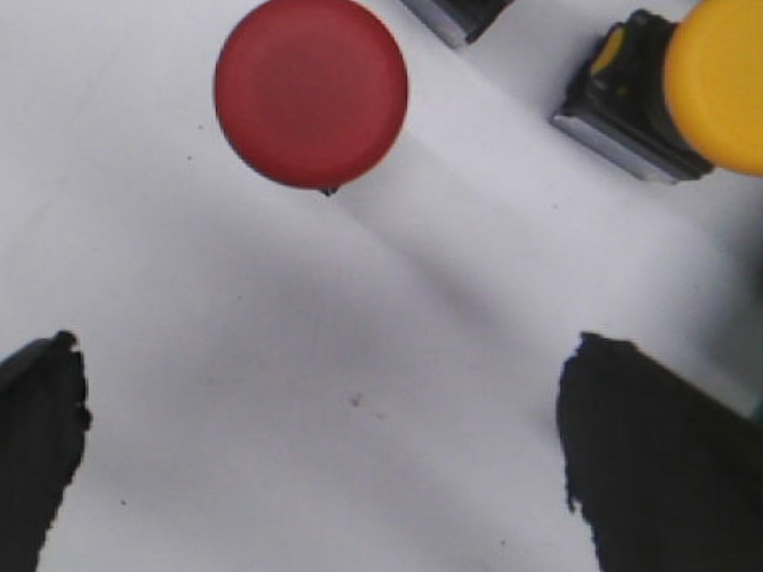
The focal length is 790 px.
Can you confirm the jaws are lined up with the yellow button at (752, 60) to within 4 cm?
Nope
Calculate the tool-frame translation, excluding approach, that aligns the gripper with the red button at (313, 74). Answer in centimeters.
Left 0.1 cm / up 4.3 cm
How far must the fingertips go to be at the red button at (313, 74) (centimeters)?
7.1 cm
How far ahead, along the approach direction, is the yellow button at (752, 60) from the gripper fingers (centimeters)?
5.9 cm
